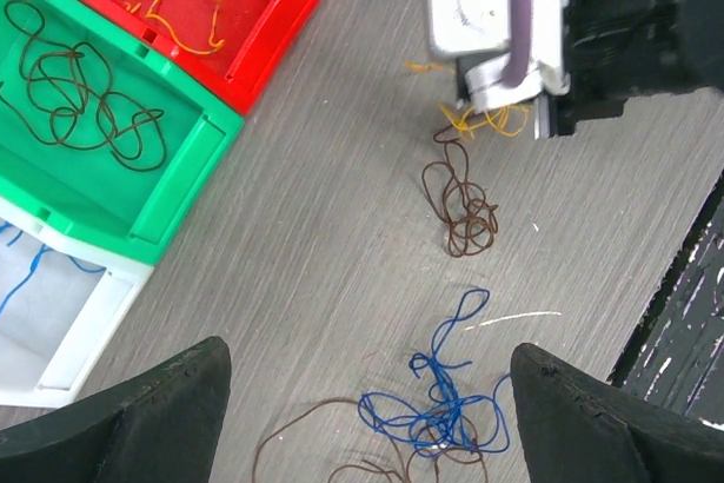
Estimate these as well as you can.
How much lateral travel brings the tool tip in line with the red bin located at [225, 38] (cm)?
I'd say 10.7 cm to the left.
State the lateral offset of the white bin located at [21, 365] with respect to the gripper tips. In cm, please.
From here, 24.9 cm to the left.
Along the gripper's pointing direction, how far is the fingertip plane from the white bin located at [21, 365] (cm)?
Close to 10.4 cm.
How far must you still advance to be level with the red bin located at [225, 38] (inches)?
Roughly 11.4 in.
